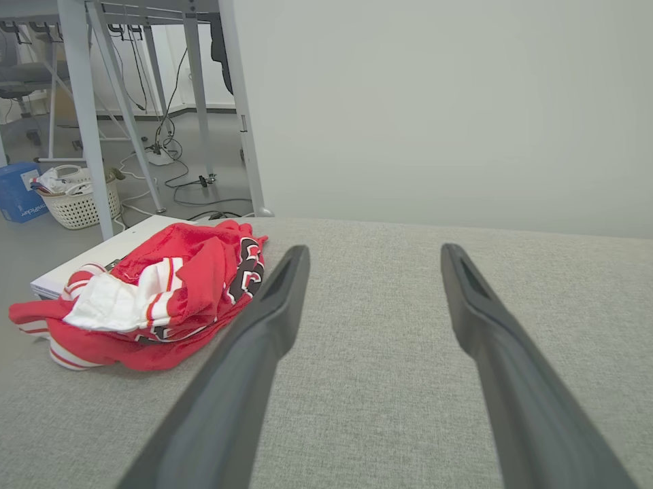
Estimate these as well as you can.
Depth to the shirt at (152,305), please. Round it. Say it as you would aloud.
=> twenty-four centimetres
Give an estimate of the distance between the blue box at (12,197) and the white basket at (80,203). Round it. Say it as you would aloud.
=> thirty-one centimetres
What's the camera's distance to the spot at (398,248)? Round it. Say it as you would aloud.
=> forty centimetres
camera to the blue box at (12,197) distance pls
Round it. Say it as you would aloud.
=> one hundred thirty centimetres
From the camera, how far is the white basket at (80,203)? Round it. Say it as you would aloud.
=> one hundred twenty-four centimetres
is the spot at (280,185) behind the spot at (357,126) depth-wise
=> yes
Is the spot at (59,310) farther from the camera than the spot at (518,150)?
=> no
